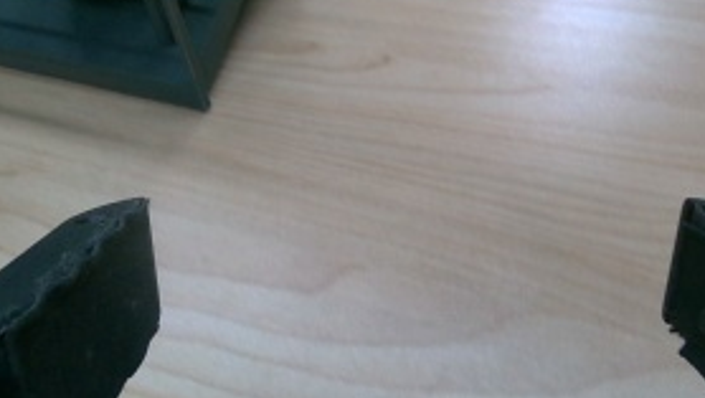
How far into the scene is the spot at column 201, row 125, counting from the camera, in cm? 21.6cm.
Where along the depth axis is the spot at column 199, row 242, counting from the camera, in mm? 186mm.
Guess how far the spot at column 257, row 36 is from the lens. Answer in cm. 24.3cm.
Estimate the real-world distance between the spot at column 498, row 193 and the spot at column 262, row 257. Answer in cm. 8.2cm.
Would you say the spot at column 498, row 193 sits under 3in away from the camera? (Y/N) N.
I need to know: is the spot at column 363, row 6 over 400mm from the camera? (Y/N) N.
